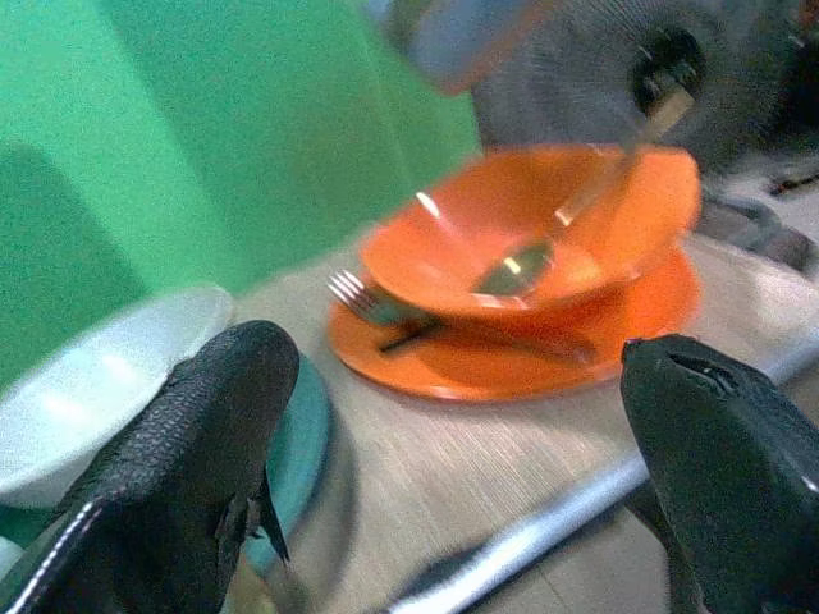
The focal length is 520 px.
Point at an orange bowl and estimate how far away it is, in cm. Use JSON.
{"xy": [430, 255], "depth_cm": 32.9}
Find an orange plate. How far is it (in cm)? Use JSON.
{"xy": [448, 365], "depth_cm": 28.6}
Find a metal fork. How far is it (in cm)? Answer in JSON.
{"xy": [371, 303], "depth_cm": 34.0}
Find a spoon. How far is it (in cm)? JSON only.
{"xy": [516, 274], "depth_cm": 30.7}
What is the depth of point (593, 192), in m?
0.316
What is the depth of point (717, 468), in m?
0.071
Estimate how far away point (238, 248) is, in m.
0.429
